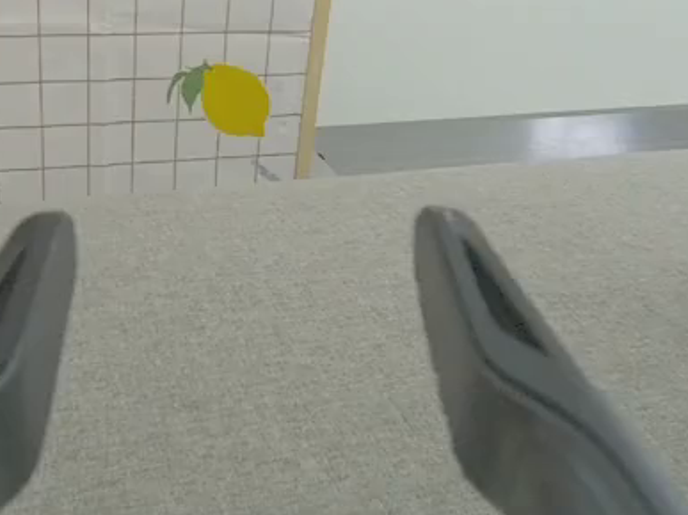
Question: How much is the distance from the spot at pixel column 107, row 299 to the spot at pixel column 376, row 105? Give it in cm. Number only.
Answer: 96

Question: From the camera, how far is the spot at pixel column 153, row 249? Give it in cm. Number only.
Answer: 38

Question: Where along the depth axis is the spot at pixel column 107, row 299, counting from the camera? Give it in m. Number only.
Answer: 0.34

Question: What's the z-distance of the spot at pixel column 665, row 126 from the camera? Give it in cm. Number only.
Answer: 154

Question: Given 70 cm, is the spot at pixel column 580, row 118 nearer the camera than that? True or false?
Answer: false

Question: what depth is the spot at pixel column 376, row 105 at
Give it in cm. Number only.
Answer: 126

